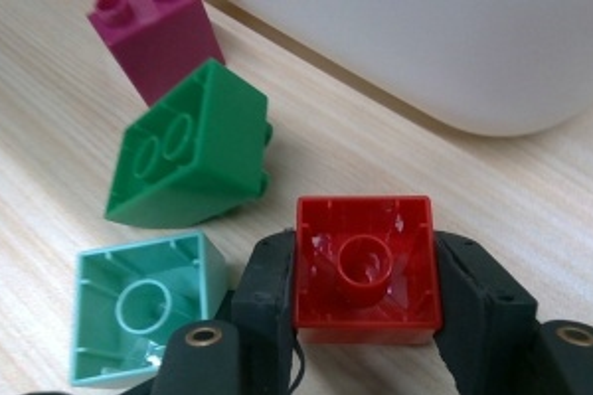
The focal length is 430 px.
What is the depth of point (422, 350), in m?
0.112
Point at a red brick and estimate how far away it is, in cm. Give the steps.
Location: (364, 259)
Edges: (366, 196), (366, 340)
Size in pixels = 340 - 196 = 144 px
Physical size ≈ 3.0 cm
Depth = focal length * physical size / size in pixels = 430 * 3.0 / 144 = 9.0 cm
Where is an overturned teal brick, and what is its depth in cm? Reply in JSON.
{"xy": [145, 311], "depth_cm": 10.4}
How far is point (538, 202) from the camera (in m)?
0.125
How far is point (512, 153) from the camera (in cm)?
13.2
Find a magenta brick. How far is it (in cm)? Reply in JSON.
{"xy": [155, 34], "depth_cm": 12.9}
